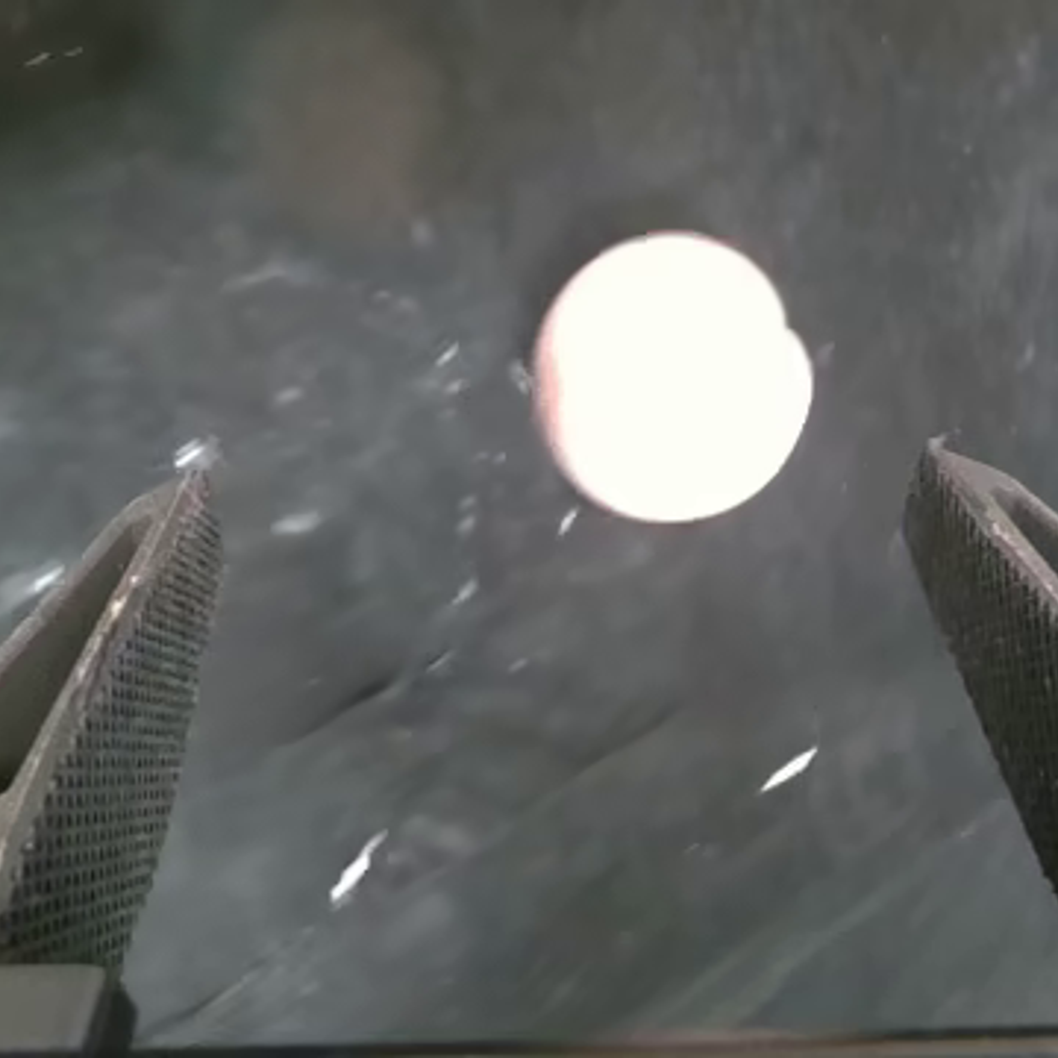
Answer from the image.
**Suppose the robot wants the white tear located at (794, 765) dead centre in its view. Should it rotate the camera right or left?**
right

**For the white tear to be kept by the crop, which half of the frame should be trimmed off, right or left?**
left

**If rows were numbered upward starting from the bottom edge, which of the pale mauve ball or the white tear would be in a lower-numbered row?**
the white tear

